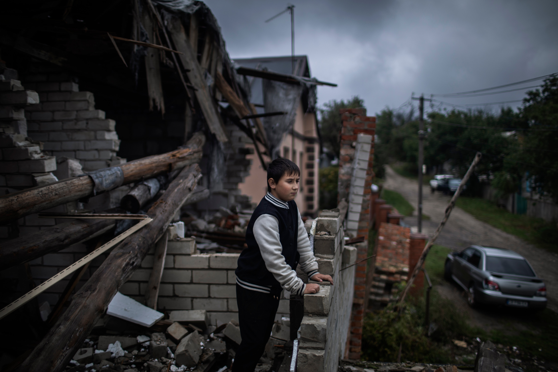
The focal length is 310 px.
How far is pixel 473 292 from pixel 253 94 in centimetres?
920

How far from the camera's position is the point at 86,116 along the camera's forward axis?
426cm

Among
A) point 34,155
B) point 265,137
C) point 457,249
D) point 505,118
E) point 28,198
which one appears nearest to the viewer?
point 28,198

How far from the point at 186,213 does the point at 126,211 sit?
2118mm

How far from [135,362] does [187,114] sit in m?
4.07

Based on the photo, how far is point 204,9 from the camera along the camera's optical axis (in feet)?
16.4

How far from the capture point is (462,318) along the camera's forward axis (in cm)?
658

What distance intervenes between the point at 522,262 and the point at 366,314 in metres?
4.51

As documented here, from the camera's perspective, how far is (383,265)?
7590 mm

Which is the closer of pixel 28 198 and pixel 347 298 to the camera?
pixel 28 198

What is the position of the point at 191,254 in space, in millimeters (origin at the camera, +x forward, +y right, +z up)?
(3615, -1025, -794)

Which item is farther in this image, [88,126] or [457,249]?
[457,249]

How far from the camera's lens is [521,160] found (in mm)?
13156

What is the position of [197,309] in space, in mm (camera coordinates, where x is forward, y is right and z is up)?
(3598, -942, -1430)

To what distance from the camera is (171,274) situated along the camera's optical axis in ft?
11.9

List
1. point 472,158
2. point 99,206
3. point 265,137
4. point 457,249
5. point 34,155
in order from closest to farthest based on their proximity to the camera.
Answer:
1. point 34,155
2. point 99,206
3. point 265,137
4. point 457,249
5. point 472,158

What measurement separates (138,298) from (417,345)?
453 centimetres

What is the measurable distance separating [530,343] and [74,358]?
7651 millimetres

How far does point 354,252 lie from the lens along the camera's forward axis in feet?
11.8

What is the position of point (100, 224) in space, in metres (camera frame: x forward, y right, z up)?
(3.17, -1.83, -0.40)

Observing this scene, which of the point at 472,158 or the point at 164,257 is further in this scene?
the point at 472,158

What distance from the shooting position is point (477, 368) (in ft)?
9.34

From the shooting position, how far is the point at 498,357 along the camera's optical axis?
9.64 feet
